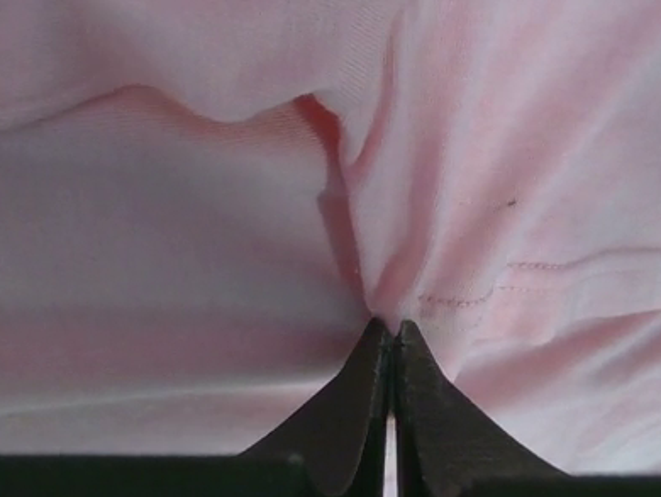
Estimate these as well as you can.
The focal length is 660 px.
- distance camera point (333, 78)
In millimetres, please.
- It's about 113 mm away.
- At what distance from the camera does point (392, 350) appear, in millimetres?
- The depth is 125 mm.
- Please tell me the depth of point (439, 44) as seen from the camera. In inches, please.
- Its depth is about 4.7 in.
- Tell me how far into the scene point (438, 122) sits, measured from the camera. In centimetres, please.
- Looks like 12.7 cm.
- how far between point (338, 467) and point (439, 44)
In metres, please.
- About 0.080 m apart.
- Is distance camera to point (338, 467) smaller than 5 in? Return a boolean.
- true
